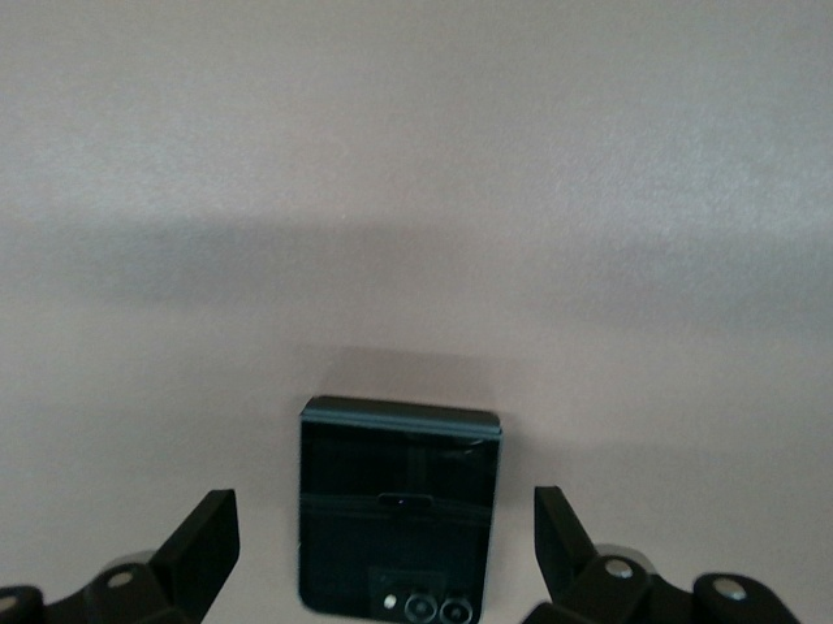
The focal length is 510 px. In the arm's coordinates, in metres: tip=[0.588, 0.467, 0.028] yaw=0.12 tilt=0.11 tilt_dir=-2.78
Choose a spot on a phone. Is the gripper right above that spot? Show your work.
Phone: pixel (400, 507)
Where the gripper would land: (392, 479)
Gap right in the picture ≈ 0.003 m
Gap up in the picture ≈ -0.010 m
Picture right, in the arm's axes = (cos(yaw), sin(yaw)) = (cos(0.12), sin(0.12)) = (0.993, 0.120)
Picture up, in the arm's axes = (-sin(yaw), cos(yaw)) = (-0.120, 0.993)
Move = gap right · picture right + gap up · picture up = 0.003 · (0.993, 0.120) + (-0.010) · (-0.120, 0.993) = (0.004, -0.010) m
New position = tip + move = (0.588, 0.467) + (0.004, -0.010) = (0.592, 0.457) m
Length of the move = √(0.004² + (-0.010)²) = 0.011 m
Lined up (within 0.02 m)? 0.011 < 0.02, so yes
